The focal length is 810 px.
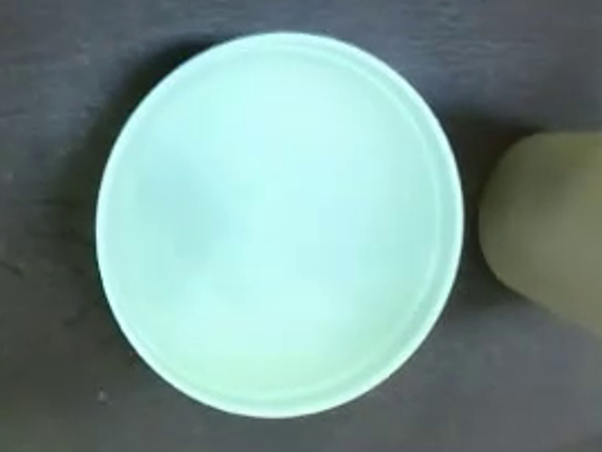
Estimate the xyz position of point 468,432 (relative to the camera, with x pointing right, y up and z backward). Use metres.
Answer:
(0.078, -0.092, -0.356)

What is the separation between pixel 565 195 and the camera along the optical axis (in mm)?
282

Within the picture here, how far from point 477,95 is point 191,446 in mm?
181

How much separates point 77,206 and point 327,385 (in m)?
0.105

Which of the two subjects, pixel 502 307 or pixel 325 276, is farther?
pixel 502 307

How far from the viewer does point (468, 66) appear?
1.062ft

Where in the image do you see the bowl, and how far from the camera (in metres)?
(280,222), 0.273 metres

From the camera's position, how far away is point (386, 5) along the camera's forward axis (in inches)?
11.94

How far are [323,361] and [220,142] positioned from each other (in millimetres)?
82

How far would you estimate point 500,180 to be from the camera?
326mm

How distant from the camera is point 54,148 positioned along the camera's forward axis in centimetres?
26.1

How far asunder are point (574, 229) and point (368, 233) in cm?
7.2

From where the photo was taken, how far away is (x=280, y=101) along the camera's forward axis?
0.875 feet

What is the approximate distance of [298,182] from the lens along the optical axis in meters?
0.273

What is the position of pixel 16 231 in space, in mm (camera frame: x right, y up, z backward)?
(-95, -1, -260)

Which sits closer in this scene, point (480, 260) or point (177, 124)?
point (177, 124)

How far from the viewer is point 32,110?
25.5cm
